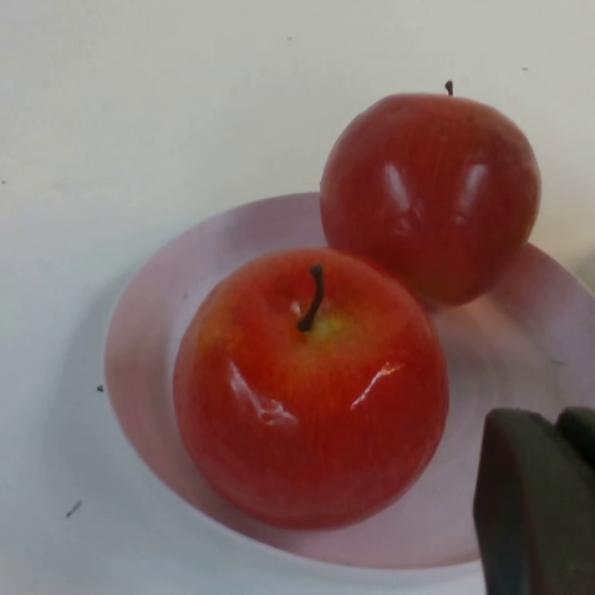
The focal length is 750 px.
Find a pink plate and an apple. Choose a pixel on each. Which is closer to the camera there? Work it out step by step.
Pink plate: pixel (538, 346), depth ≈ 28.9 cm
Apple: pixel (311, 376), depth ≈ 18.9 cm
Comparison: 18.9 < 28.9
Closer: apple
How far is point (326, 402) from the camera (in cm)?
18.7
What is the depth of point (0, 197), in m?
0.37
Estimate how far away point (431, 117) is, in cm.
25.2
